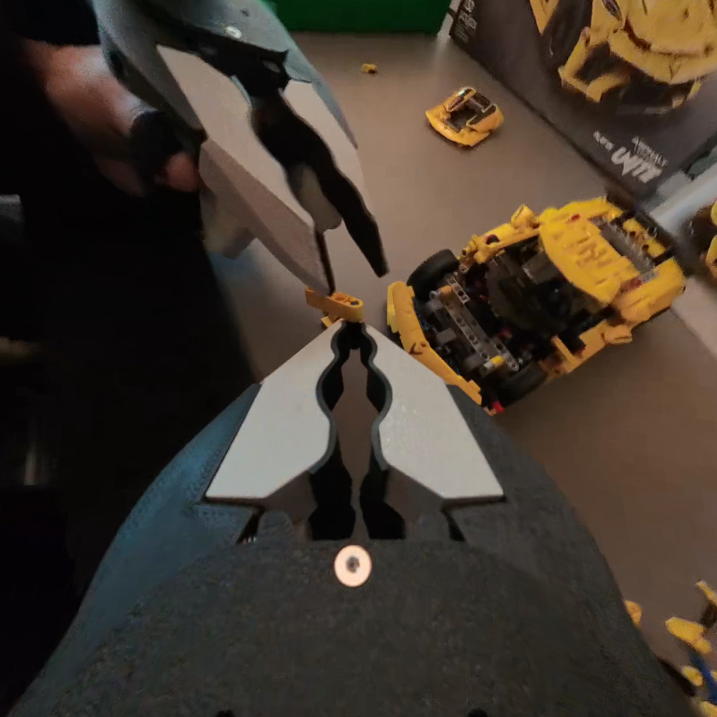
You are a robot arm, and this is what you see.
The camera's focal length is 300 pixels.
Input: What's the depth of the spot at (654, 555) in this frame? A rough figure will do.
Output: Its depth is about 0.21 m.
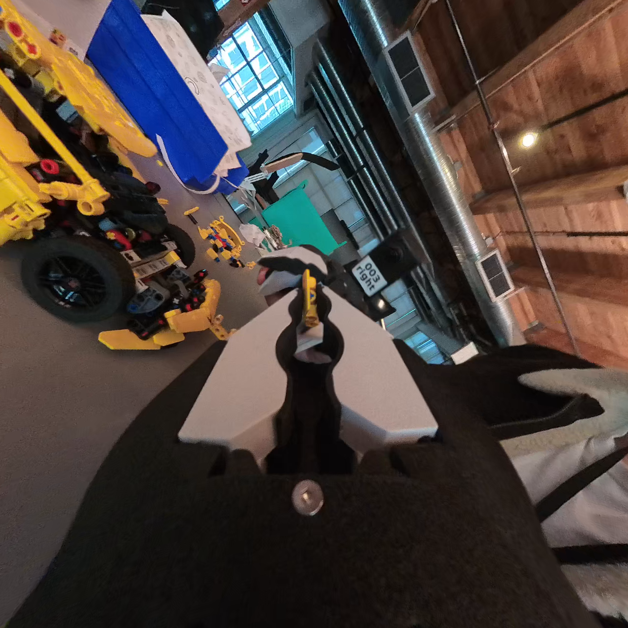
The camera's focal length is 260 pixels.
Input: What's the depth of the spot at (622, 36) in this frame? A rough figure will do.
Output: Its depth is about 1.85 m.
